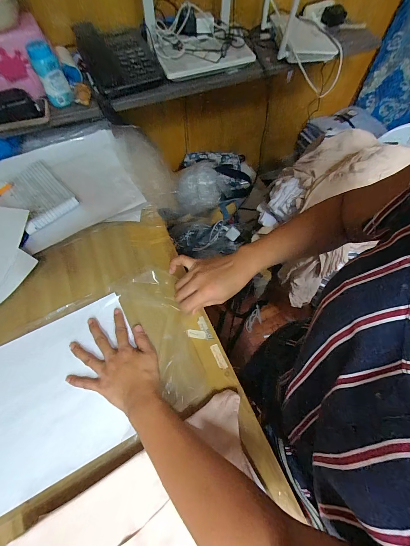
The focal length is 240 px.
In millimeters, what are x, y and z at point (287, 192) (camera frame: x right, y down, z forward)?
(239, -233, 702)

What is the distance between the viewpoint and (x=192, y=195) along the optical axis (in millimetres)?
725

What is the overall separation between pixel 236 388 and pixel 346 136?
0.799 meters

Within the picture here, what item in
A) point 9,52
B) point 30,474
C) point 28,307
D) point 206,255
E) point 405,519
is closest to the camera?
point 405,519

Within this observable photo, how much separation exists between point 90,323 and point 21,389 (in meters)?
0.124

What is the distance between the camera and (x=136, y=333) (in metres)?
0.360

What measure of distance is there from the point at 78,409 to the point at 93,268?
0.711 ft

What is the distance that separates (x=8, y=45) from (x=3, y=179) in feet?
0.809

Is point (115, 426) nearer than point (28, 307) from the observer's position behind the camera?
Yes

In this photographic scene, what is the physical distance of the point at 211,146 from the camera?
1020 mm

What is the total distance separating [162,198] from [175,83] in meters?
0.310

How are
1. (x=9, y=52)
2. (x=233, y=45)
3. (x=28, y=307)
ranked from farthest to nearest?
(x=233, y=45) → (x=9, y=52) → (x=28, y=307)

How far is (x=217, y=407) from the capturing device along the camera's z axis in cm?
30.9

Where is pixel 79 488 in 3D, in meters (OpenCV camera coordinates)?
(-0.152, 0.261, 0.290)

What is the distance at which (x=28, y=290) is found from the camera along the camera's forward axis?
1.275ft

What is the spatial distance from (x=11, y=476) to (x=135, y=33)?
0.880 m

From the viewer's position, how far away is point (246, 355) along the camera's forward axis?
3.880 feet

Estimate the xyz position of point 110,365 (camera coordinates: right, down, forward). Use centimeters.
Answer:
(-13.0, 12.8, 33.2)

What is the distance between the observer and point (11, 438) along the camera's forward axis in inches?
12.33

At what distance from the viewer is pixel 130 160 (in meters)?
0.517

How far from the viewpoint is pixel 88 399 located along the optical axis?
0.337 meters

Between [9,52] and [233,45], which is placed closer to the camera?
[9,52]

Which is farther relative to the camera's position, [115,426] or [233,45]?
[233,45]
